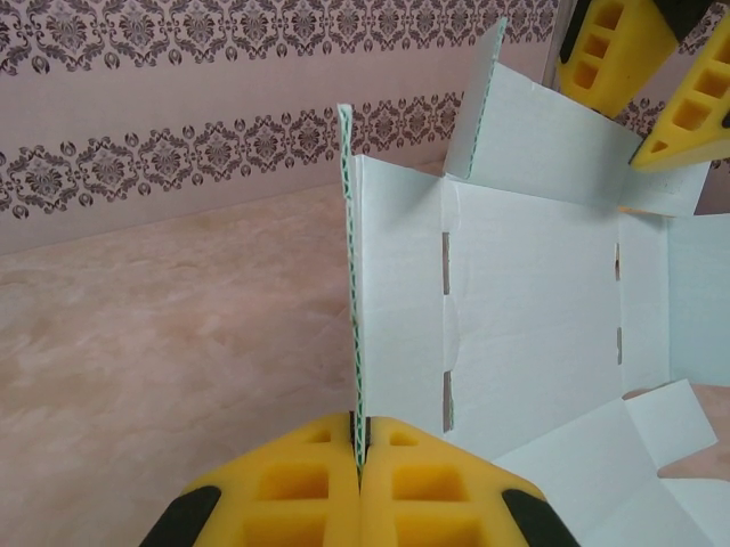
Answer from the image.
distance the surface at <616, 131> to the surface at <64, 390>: 14 inches
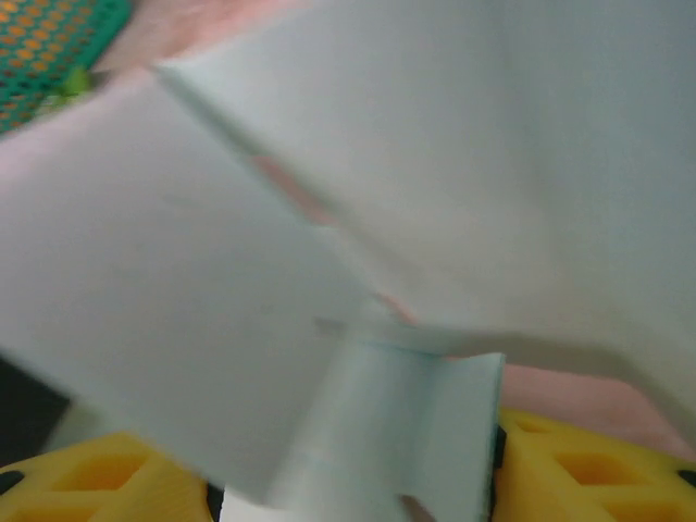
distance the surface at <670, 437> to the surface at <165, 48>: 16 inches
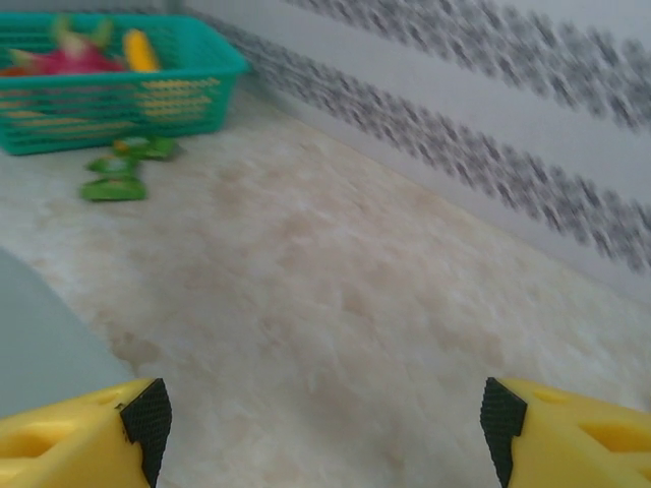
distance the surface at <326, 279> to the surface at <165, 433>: 13 inches
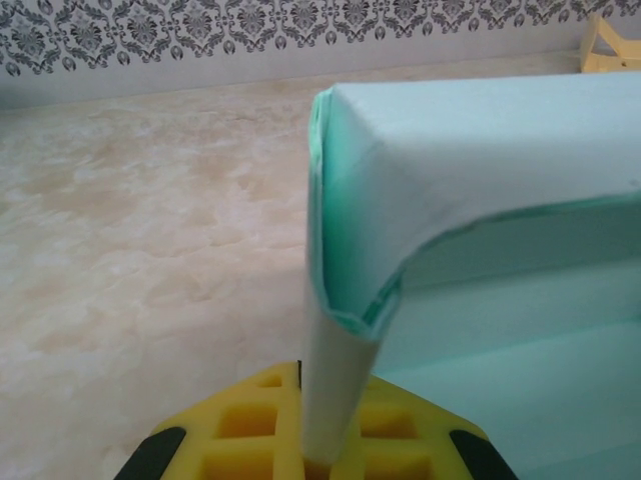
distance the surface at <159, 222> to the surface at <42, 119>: 11 inches
